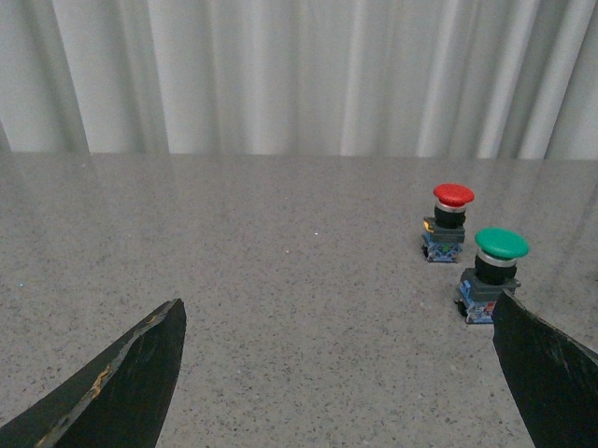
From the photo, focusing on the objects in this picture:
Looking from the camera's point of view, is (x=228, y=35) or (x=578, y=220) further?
(x=228, y=35)

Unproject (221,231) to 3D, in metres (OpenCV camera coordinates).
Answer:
(-0.090, 0.002, 0.440)

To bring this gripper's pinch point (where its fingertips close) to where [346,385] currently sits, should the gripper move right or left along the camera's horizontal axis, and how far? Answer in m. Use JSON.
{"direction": "right", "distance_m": 0.024}

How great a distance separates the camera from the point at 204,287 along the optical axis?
1.141ft

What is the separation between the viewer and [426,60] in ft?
2.030

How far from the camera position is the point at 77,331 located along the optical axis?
0.296m

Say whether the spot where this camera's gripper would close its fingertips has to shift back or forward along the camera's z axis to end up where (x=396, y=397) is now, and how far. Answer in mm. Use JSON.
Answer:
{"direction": "forward", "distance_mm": 146}

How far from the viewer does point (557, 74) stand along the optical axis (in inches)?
24.19

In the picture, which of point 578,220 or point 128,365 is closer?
point 128,365

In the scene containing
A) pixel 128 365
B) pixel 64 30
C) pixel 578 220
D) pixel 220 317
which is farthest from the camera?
pixel 64 30

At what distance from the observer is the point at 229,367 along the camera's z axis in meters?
0.267

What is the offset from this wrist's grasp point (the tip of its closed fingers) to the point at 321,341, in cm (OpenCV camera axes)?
(0.9, 6.6, 18.9)

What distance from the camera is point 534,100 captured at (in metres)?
0.651

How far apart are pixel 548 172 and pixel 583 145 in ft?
0.359

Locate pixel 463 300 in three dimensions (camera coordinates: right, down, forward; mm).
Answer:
(138, 59, 311)

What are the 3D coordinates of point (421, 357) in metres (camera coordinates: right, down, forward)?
(0.092, 0.096, 0.277)

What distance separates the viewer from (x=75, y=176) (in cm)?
58.8

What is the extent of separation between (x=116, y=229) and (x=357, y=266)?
0.286m

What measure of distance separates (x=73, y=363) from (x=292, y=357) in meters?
0.160

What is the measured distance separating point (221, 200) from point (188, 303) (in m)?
0.217

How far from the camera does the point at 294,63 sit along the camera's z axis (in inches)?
24.68

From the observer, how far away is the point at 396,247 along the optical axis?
1.354 ft

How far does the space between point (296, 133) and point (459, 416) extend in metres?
0.548

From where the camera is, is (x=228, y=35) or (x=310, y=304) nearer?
(x=310, y=304)

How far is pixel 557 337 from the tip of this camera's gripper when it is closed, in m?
0.052

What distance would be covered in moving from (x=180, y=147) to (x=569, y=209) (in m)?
0.620

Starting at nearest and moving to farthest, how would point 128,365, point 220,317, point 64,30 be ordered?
point 128,365 < point 220,317 < point 64,30
